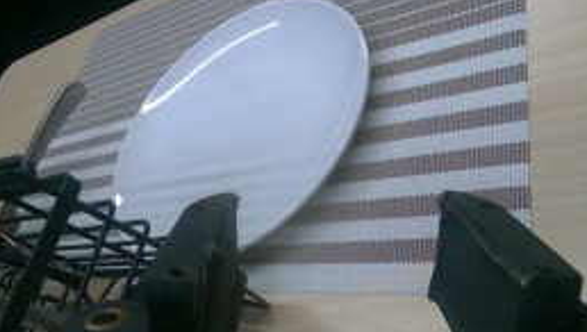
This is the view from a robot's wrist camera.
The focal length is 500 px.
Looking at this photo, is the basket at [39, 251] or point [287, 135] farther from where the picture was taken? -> Point [287, 135].
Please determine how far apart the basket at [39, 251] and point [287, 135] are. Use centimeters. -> 17.5 centimeters.
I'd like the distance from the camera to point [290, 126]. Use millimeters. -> 304 millimeters.
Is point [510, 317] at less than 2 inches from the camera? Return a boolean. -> False
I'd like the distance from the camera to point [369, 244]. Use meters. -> 0.238 meters.
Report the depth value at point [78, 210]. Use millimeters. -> 162 millimeters.
